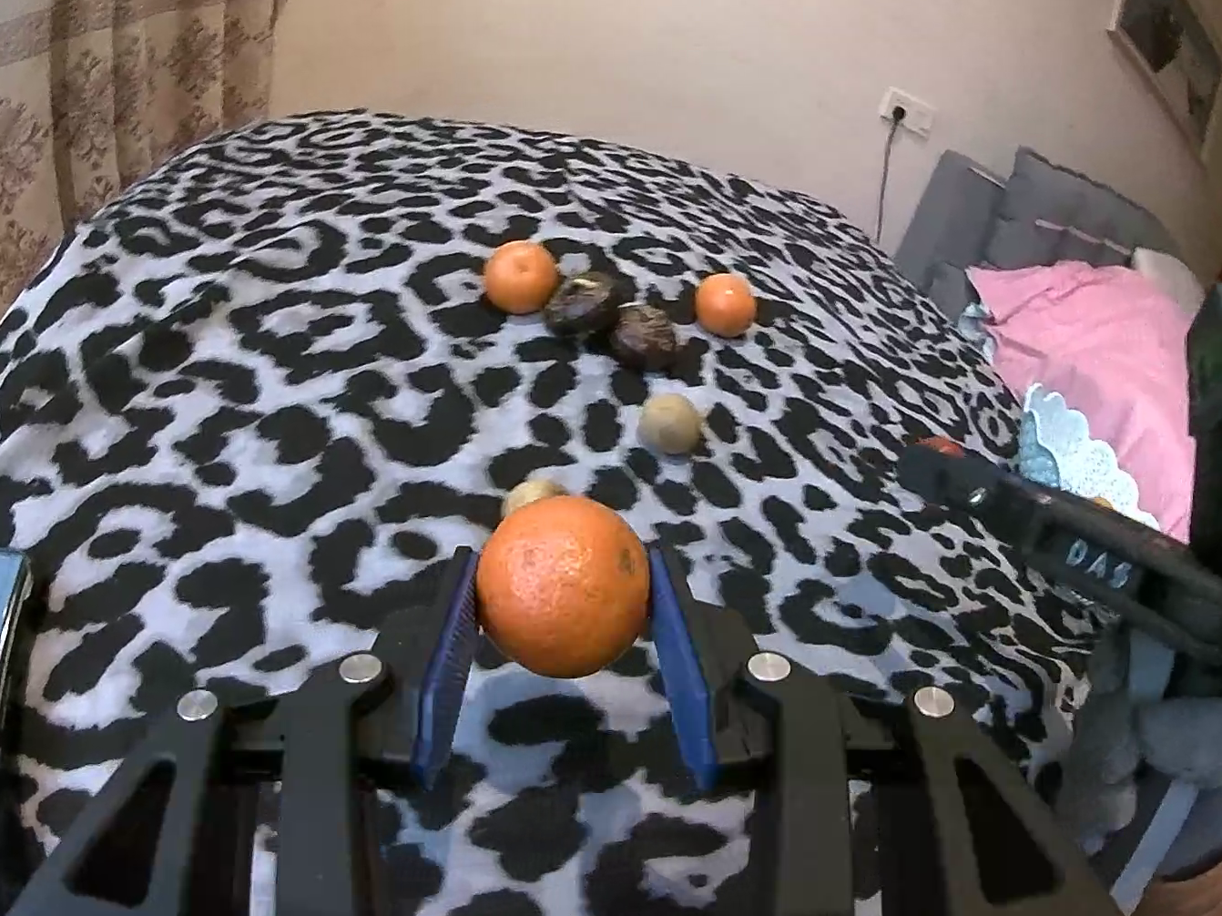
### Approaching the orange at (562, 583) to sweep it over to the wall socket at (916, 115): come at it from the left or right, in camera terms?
left

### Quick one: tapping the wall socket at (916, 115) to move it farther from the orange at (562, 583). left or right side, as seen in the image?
left

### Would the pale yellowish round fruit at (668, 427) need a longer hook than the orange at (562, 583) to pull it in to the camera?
yes

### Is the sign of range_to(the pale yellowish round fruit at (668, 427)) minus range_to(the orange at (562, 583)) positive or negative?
positive

